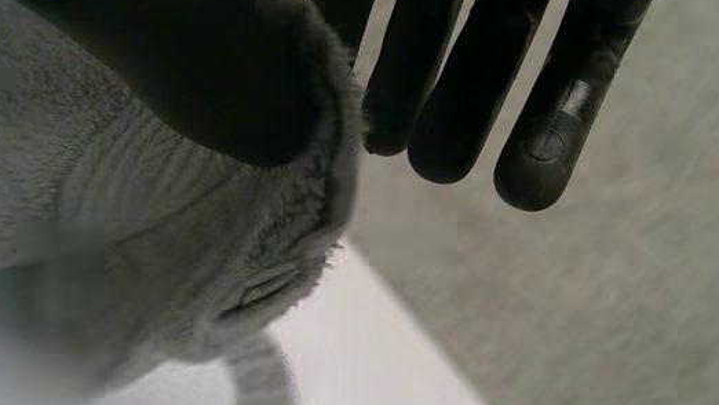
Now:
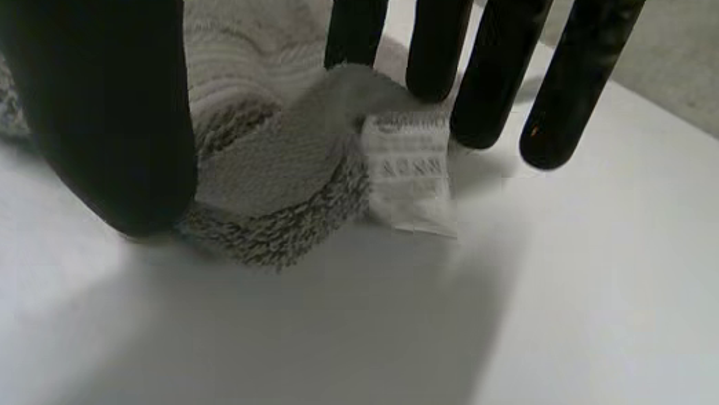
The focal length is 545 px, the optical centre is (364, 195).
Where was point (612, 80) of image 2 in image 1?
[395, 296]
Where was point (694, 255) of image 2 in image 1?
out of view
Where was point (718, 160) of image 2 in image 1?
[440, 384]
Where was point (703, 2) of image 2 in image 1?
[464, 268]
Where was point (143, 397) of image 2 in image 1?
out of view
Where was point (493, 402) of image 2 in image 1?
out of view
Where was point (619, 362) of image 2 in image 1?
out of view
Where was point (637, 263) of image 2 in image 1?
out of view
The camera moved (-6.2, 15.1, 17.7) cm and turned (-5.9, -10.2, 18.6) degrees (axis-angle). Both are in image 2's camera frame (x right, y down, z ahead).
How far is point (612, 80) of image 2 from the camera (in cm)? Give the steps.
Match in image 1: (395, 296)
Lens distortion: small
Without the rotation = (395, 296) rotated by (5.9, 10.2, -18.6) degrees = (514, 211)
Parallax in y = 211 - 80 = 131 px
Pixels from centre = 211 - 195 = 16 px
Depth = (focal length * move down - pixels from centre * move ahead) / parallax = (545 * 15.1 - 16 * 17.7) / 131 = (8229.5 - 283.2) / 131 = 7946.3 / 131 = 60.7 cm
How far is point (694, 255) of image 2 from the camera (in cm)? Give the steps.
Match in image 1: out of view, so can't triangulate
Estimated depth: about 41.7 cm
